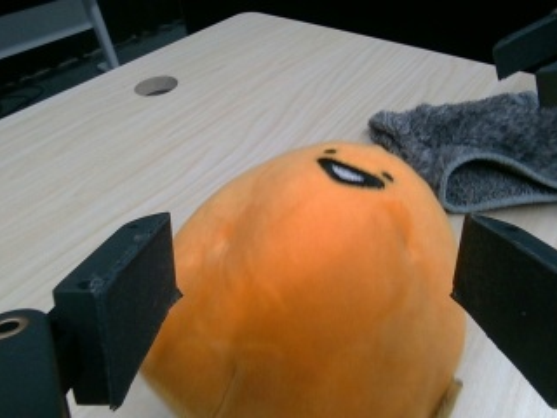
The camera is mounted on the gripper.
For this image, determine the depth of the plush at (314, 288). Estimated at 9.6 centimeters.
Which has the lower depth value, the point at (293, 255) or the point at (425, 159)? That would be the point at (293, 255).
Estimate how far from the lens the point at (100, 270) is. It's roughly 6.9 centimeters from the lens.
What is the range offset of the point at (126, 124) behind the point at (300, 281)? by 28.3 centimeters
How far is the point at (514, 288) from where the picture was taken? 7.9 centimeters.
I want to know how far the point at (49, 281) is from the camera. Estimated at 24.7 centimeters.
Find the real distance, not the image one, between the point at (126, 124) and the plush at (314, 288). ~34.2 centimeters
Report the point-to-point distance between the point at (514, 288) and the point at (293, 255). roughly 5.0 centimeters
